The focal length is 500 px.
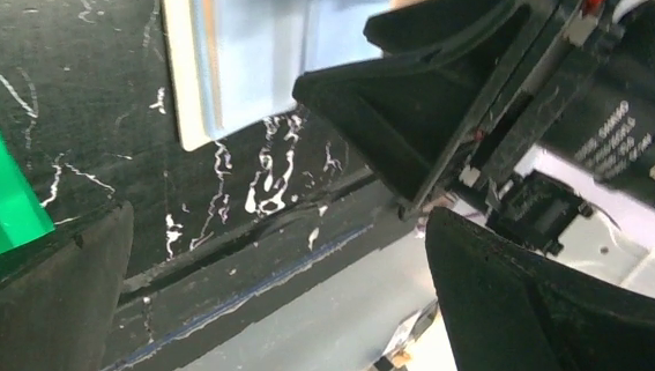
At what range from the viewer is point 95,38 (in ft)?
0.690

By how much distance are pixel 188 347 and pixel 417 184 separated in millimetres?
303

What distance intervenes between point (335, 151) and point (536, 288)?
1.049ft

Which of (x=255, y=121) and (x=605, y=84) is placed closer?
(x=605, y=84)

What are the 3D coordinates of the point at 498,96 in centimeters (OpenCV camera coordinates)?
(5.6, -3.0, 16.8)

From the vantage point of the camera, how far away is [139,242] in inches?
12.27

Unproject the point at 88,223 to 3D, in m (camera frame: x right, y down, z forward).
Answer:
(-0.058, 0.009, 0.118)

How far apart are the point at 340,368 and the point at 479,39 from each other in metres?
0.712

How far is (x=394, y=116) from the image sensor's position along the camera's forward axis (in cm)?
20.9

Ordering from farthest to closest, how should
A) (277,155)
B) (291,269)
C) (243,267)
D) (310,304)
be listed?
1. (310,304)
2. (291,269)
3. (243,267)
4. (277,155)

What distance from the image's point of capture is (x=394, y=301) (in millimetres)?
767

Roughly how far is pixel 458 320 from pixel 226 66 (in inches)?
7.25

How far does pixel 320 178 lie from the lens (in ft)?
1.359

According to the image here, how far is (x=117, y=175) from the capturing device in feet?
0.874

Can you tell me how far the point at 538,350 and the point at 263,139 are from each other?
0.864ft

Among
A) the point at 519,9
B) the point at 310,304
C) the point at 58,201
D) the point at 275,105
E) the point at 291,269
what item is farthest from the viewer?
the point at 310,304

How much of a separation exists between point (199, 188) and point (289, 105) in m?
0.079

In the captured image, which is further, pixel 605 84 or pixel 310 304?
pixel 310 304

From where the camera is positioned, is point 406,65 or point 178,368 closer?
point 406,65

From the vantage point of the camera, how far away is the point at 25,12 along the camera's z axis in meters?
0.184

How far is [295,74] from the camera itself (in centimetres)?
29.8

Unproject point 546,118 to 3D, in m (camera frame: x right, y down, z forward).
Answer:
(0.080, -0.025, 0.187)

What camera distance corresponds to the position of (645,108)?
182 millimetres
